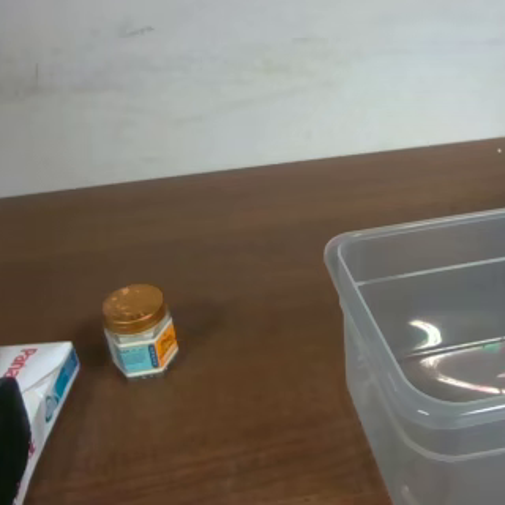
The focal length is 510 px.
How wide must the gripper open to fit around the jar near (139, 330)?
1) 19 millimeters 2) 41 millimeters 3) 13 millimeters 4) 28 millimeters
2
